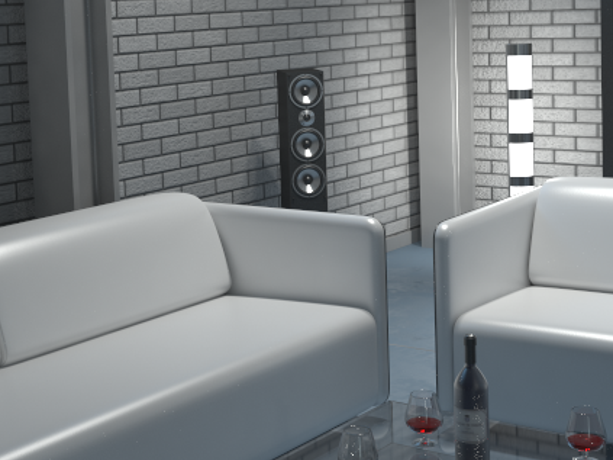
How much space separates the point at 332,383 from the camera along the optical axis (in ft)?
12.8

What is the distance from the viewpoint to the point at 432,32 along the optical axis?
6.71 meters

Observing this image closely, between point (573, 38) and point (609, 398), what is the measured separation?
326cm

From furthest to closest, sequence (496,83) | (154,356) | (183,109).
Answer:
(496,83), (183,109), (154,356)

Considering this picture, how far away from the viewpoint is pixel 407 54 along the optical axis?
691 centimetres

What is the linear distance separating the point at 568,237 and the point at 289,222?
3.04 feet

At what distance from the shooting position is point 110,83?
4.57 metres

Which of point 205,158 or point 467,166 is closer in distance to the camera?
point 205,158

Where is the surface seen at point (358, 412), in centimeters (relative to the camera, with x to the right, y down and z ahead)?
(16, 56, 407)

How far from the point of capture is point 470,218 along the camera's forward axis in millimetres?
4082

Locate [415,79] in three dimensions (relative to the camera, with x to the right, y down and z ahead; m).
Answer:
(0.59, -0.82, 6.99)

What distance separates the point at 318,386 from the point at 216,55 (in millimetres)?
2132

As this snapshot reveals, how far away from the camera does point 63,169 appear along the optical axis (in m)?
4.47

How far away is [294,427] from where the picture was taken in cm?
376

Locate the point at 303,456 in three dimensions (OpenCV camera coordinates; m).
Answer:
(-0.01, 0.52, 3.06)

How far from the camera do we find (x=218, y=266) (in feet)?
14.3

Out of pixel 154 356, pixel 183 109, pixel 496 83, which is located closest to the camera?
pixel 154 356

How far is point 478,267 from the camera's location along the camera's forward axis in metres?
4.13

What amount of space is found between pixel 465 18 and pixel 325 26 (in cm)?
96

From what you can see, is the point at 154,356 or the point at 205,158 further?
the point at 205,158

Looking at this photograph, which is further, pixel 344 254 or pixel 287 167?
pixel 287 167

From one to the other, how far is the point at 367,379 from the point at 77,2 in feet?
5.50

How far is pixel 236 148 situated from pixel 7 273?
223 cm
